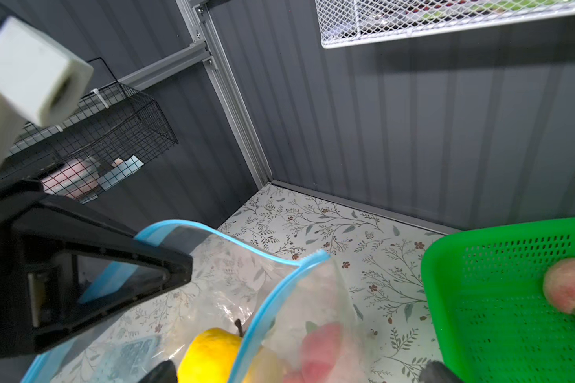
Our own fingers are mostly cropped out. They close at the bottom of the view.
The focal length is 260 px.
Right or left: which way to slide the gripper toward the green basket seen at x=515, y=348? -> Right
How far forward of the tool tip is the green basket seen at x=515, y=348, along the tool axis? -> 18.8 cm
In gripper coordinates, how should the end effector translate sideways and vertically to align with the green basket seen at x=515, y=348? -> Right by 28.3 cm and down by 20.8 cm
